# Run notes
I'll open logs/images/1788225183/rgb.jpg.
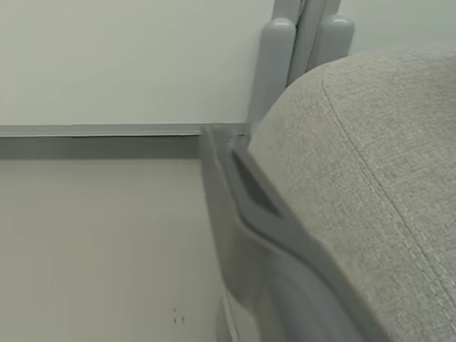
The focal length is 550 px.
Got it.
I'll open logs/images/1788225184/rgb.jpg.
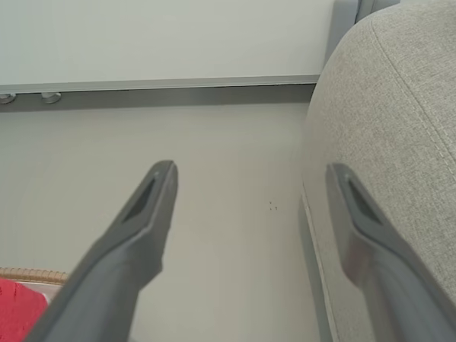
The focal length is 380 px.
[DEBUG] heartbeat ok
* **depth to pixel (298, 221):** 22.6 in
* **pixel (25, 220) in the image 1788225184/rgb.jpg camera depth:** 23.5 in
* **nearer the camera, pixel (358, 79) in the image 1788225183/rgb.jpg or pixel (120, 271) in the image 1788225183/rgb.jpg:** pixel (358, 79) in the image 1788225183/rgb.jpg
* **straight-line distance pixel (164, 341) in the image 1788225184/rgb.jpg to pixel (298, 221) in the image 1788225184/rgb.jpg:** 10.1 in
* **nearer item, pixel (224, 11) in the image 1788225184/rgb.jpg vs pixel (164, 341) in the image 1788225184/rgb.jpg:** pixel (164, 341) in the image 1788225184/rgb.jpg
